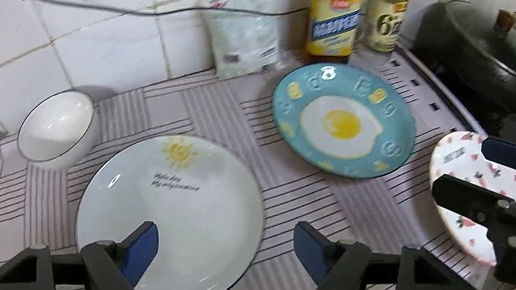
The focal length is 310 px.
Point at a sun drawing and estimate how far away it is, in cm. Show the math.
Pixel: (179, 153)
Endpoints: (173, 139), (187, 166)
Apparent size = √((187 − 173)² + (166 − 139)²) = 30 px
Real size ≈ 3.7 cm
Distance = focal length × real size / apparent size = 310 × 3.7 / 30 = 38.2 cm
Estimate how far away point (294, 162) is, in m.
0.365
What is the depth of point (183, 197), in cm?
33.9
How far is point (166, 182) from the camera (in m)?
0.351
